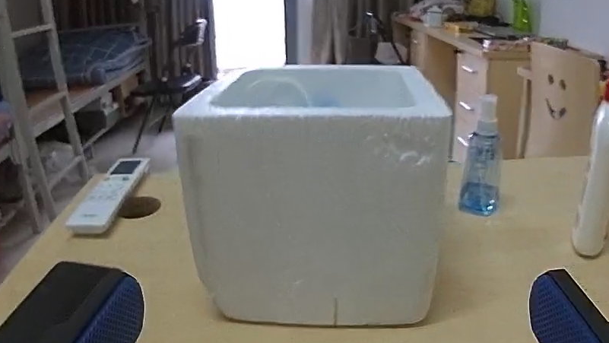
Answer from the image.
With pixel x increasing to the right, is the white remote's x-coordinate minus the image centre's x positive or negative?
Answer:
Negative.
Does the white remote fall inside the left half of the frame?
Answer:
Yes.
